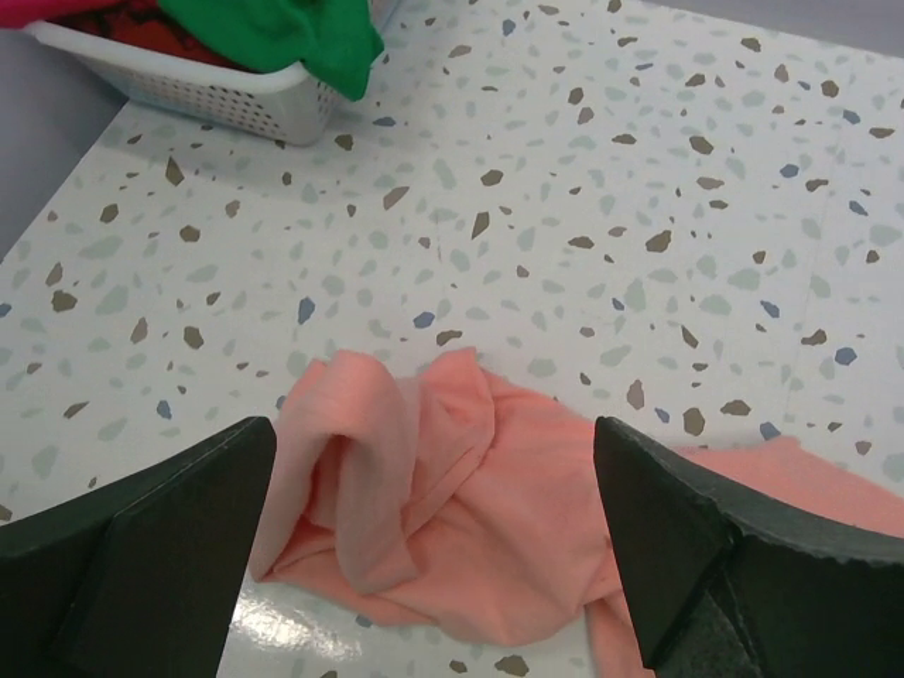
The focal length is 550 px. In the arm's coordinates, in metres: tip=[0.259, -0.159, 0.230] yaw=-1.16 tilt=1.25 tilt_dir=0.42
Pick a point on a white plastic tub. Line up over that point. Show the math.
White plastic tub: at (287, 105)
Spot straight below the gripper: (457, 514)
Error right in the picture ≈ -0.121 m
Error up in the picture ≈ 0.278 m
Picture right, in the arm's axes = (cos(yaw), sin(yaw)) = (cos(-1.16), sin(-1.16)) = (0.399, -0.917)
Picture up, in the arm's axes = (-sin(yaw), cos(yaw)) = (0.917, 0.399)
Move = error right × picture right + error up × picture up = -0.121 × (0.399, -0.917) + 0.278 × (0.917, 0.399) = (0.207, 0.222) m
New position = tip + move = (0.259, -0.159) + (0.207, 0.222) = (0.466, 0.063) m
Length of the move = √(0.207² + 0.222²) = 0.304 m
Lined up already (within 0.02 m)? 0.304 ≥ 0.02, so no
